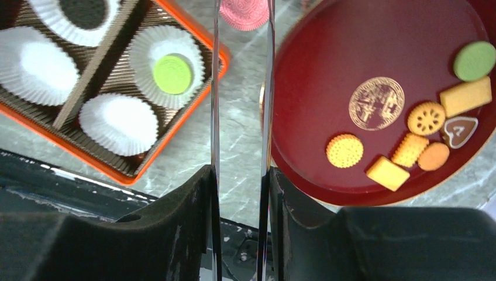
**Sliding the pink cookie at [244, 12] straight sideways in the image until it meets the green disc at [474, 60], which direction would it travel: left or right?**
Right.

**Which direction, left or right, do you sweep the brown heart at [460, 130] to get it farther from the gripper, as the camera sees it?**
Right.

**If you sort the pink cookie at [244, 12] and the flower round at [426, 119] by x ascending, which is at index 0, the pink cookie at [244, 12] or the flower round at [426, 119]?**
The pink cookie.

